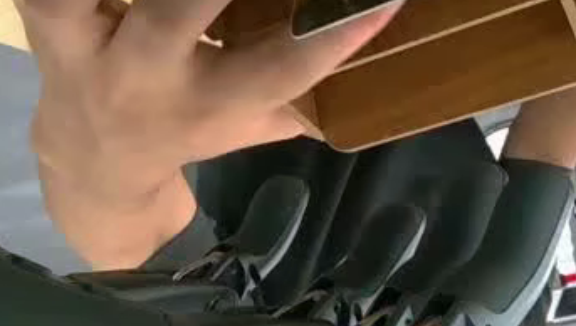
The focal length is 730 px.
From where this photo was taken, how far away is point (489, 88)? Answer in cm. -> 23
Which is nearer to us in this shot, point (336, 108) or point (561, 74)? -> point (561, 74)
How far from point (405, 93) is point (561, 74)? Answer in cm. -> 5
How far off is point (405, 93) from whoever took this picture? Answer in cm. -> 25
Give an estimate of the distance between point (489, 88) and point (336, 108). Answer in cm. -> 6
